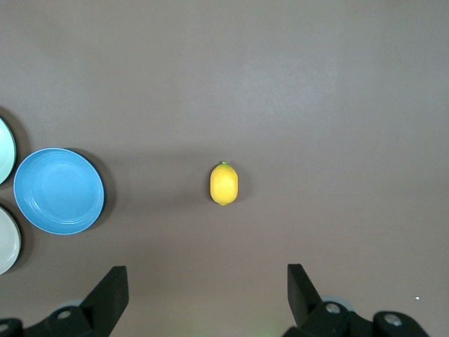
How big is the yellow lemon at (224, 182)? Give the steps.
Actual size ≈ 9.2 cm
Edges: (224, 161), (224, 205)
Size in the image = 205 − 161 = 44 px
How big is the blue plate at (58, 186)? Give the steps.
Actual size ≈ 18.8 cm
Edges: (14, 191), (103, 191)
Size in the image = 103 − 14 = 89 px
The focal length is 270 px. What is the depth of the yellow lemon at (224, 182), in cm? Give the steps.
Depth = focal length × actual size / size in the image = 270 × 9.2 / 44 = 56.5 cm
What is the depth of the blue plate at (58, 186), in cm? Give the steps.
Depth = focal length × actual size / size in the image = 270 × 18.8 / 89 = 57.0 cm
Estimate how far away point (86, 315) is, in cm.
11.0
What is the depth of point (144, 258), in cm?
64.6
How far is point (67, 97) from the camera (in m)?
0.580
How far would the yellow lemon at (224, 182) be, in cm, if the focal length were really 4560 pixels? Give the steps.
Depth = focal length × actual size / size in the image = 4560 × 9.2 / 44 = 953.5 cm
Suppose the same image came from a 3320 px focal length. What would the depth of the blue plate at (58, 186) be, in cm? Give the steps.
Depth = focal length × actual size / size in the image = 3320 × 18.8 / 89 = 701.3 cm
